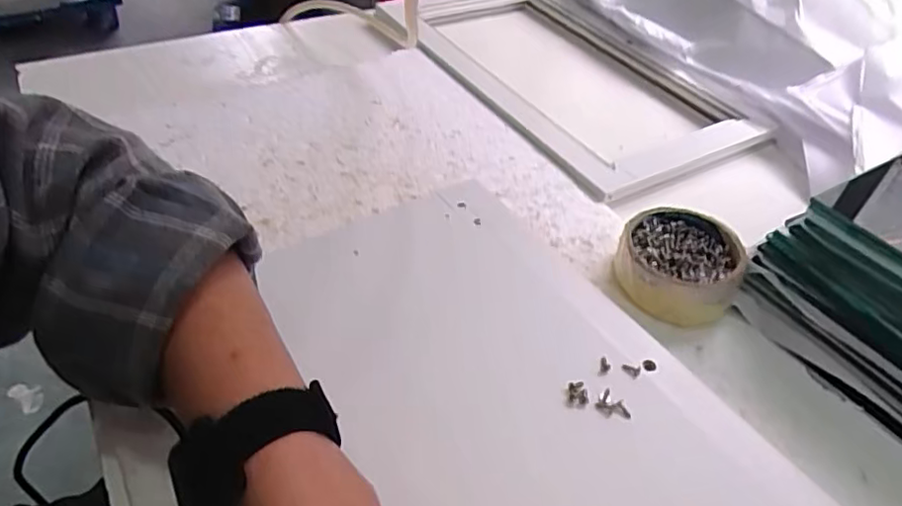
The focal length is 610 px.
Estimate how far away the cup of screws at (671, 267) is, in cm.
44.1
